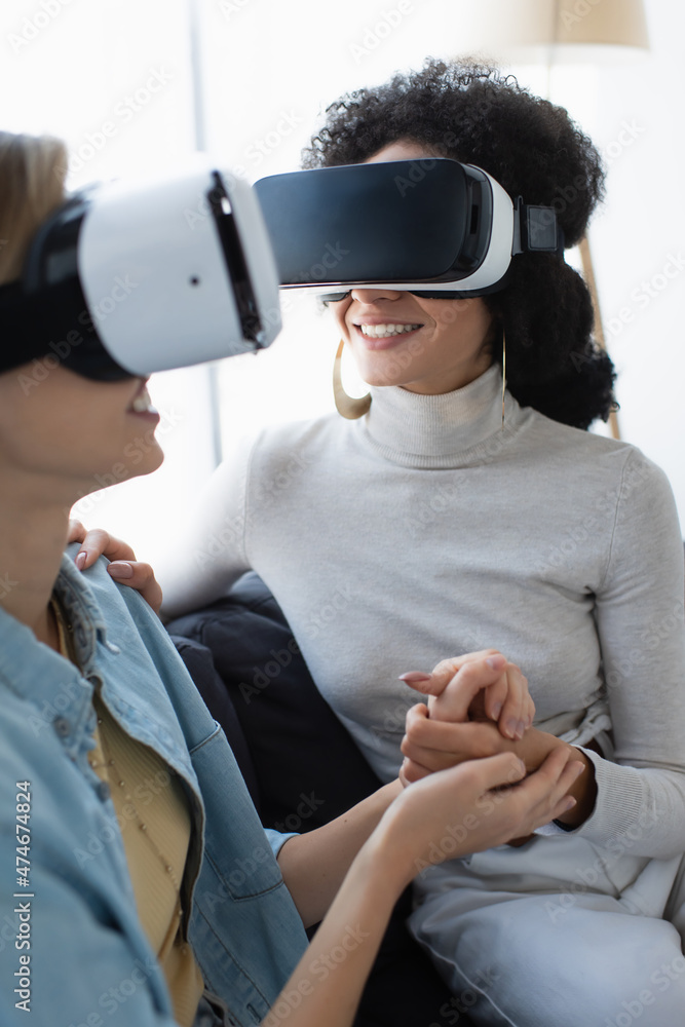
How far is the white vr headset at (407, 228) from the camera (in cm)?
98.0
